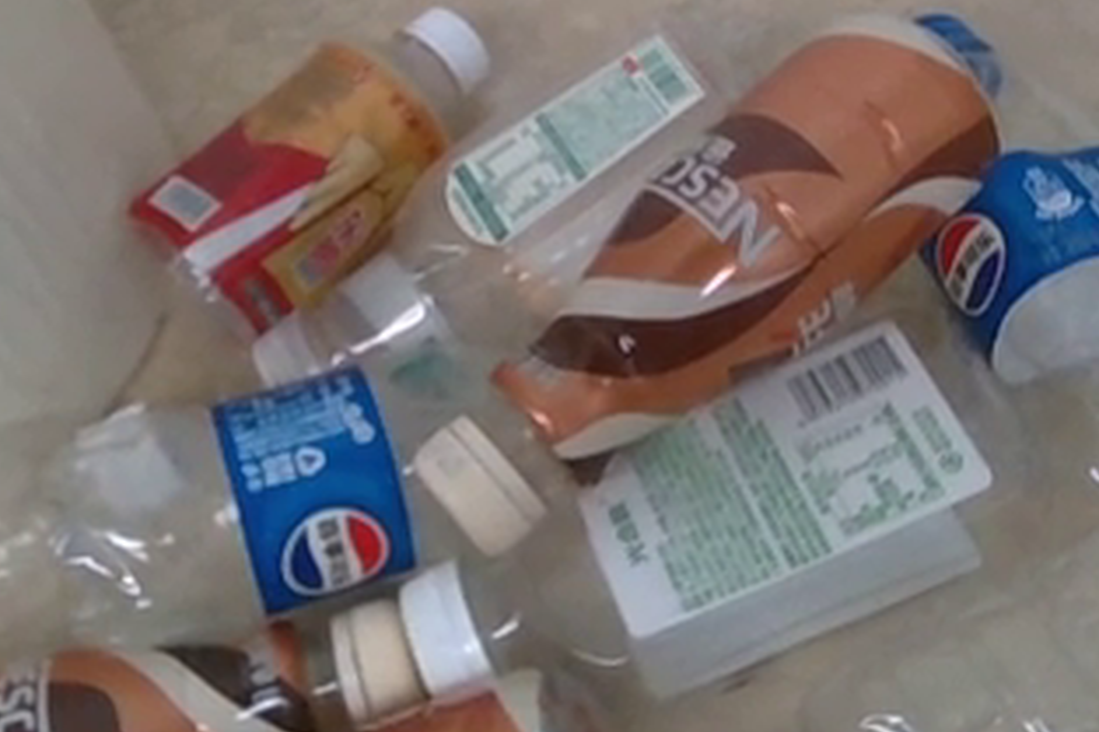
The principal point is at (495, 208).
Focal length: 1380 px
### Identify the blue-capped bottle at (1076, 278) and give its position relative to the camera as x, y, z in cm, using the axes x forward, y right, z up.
(33.8, 14.3, -1.7)

